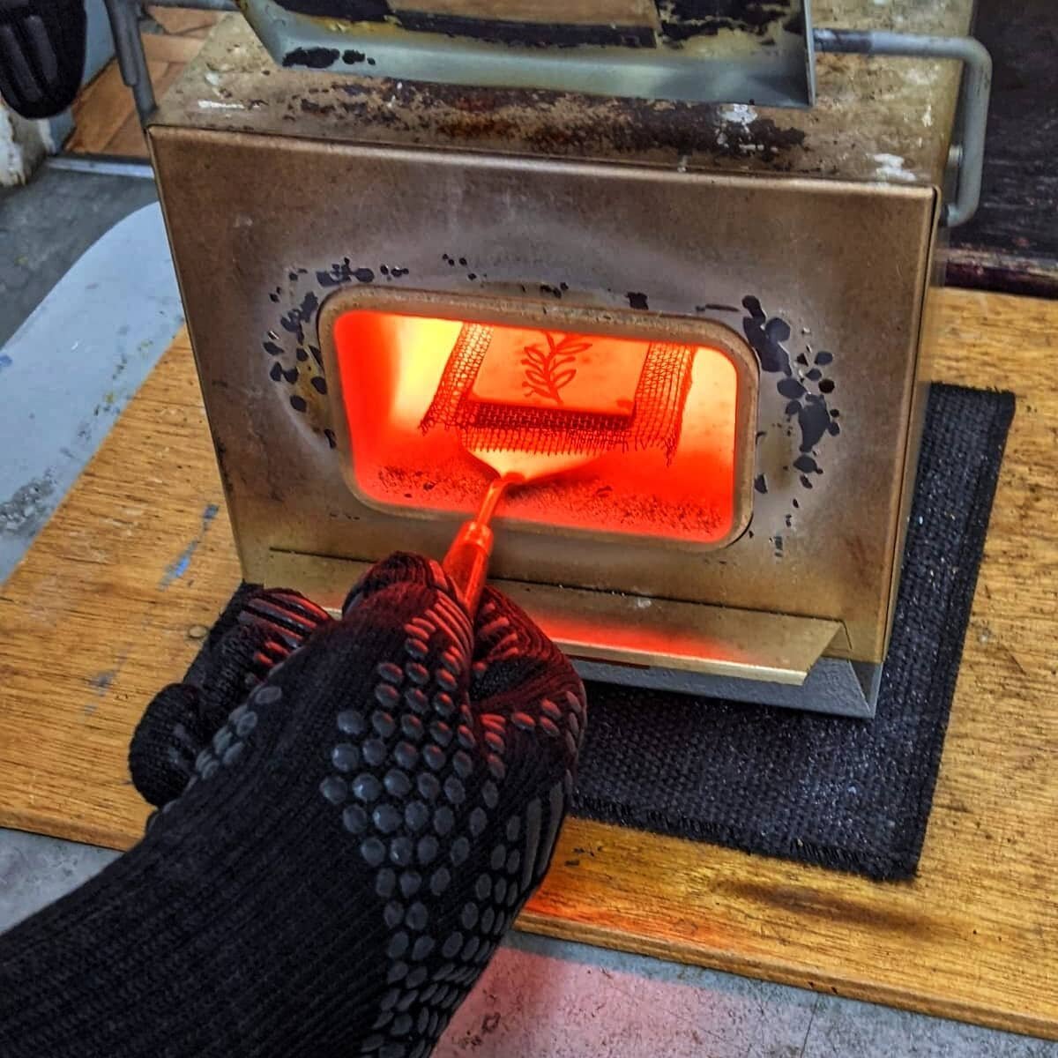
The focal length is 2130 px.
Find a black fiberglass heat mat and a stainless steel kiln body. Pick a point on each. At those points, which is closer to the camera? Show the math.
Black fiberglass heat mat: at (824, 753), depth ≈ 96.6 cm
Stainless steel kiln body: at (596, 264), depth ≈ 84.1 cm
Compare the depths: 84.1 < 96.6
Answer: stainless steel kiln body
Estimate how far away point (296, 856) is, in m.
0.741
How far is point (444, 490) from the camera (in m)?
0.962
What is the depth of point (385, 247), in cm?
85.8
